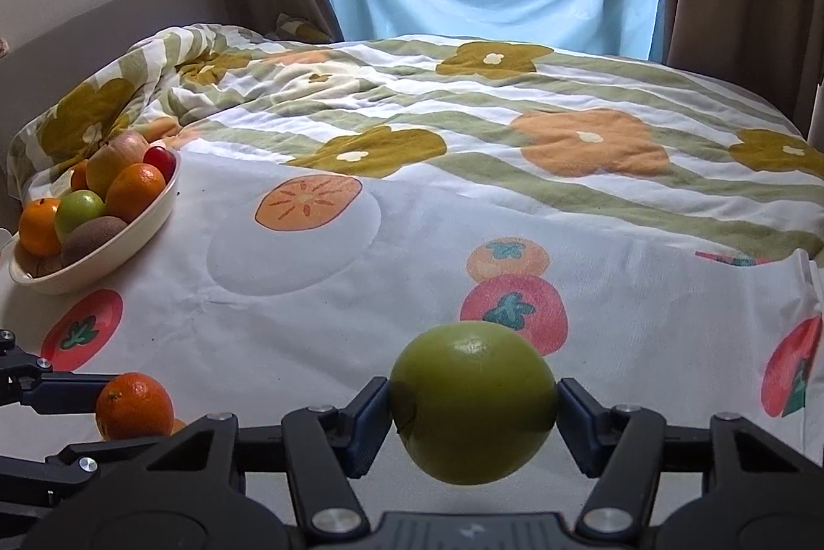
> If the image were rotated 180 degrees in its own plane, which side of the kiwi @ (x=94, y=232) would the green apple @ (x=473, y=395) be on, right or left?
Left.
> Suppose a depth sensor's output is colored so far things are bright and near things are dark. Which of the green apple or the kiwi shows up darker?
The green apple.
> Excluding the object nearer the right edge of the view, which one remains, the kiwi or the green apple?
The kiwi.
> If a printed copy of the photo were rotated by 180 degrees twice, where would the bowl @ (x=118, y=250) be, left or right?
Left.
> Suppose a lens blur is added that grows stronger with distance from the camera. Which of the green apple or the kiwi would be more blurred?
The kiwi.
